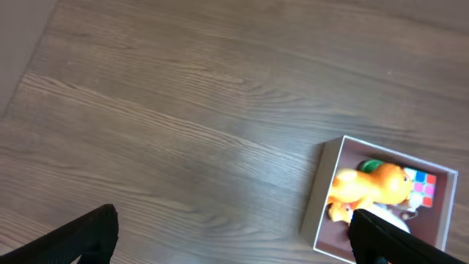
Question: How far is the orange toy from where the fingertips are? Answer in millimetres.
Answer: ~369 mm.

